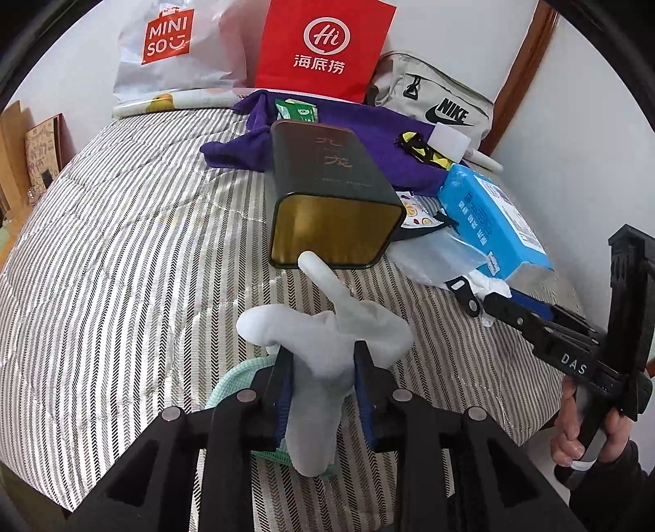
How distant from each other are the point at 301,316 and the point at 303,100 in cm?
37.2

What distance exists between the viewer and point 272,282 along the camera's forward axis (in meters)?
0.16

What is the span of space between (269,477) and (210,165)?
0.27m

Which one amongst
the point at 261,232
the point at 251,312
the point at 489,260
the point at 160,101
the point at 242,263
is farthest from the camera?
the point at 160,101

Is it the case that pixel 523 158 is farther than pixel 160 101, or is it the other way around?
pixel 523 158

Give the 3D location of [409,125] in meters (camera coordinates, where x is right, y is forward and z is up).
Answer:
(0.160, 0.378, 0.295)

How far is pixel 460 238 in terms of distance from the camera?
25.3 cm

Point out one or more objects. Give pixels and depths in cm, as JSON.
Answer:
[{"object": "striped bed cover", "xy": [122, 246], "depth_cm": 14.4}, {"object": "mint-green cloth", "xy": [241, 377], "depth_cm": 11.6}, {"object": "blue tissue pack", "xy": [491, 221], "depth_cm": 20.4}, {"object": "purple cloth", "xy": [368, 135], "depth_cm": 35.4}, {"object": "dark tin", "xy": [333, 192], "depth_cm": 12.7}, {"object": "pale grey sock", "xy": [327, 340], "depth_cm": 11.7}]

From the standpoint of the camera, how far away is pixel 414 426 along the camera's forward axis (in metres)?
0.06

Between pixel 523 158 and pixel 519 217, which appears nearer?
pixel 519 217

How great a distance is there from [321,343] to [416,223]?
178 millimetres

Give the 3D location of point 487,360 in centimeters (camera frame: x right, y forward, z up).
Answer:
(13.8, 17.2, -6.4)

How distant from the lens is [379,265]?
19.4 centimetres

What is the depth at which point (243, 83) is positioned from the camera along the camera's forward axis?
345 millimetres

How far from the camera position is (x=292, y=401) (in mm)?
104

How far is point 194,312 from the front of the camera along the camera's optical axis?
0.445 feet

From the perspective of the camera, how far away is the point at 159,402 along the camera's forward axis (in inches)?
4.01

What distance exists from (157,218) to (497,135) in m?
0.92
